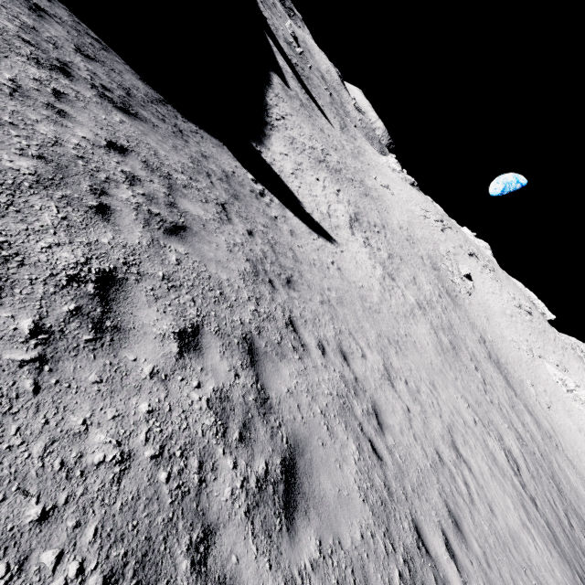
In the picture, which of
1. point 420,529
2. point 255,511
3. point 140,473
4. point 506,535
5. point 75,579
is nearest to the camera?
point 75,579

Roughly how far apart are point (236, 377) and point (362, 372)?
5297 millimetres

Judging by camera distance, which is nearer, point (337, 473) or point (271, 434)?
point (271, 434)

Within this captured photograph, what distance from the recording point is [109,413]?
2.19 m

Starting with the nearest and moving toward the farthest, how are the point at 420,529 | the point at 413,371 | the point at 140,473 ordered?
the point at 140,473 → the point at 420,529 → the point at 413,371

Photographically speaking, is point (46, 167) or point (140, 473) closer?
point (140, 473)

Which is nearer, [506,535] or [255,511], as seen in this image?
[255,511]

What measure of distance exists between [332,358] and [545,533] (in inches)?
445

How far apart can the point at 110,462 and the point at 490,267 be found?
6625 centimetres

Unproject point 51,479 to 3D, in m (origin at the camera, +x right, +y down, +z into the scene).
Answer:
(-1.40, 1.08, 1.69)

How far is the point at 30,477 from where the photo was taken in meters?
1.63

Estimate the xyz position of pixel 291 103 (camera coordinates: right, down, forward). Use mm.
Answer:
(-172, -23735, 36781)

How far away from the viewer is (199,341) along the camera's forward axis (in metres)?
3.59

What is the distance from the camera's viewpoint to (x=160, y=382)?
108 inches

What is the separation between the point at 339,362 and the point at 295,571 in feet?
16.3

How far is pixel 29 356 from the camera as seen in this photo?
2016 millimetres

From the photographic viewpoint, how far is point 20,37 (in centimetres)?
506

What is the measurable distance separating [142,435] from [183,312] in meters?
1.69

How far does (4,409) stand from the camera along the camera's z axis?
5.67 feet

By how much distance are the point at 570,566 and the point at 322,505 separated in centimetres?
1356

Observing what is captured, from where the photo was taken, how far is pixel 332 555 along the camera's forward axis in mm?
2959

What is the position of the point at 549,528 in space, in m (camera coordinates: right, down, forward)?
(10.05, 9.23, 11.43)

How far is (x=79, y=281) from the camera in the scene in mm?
2756
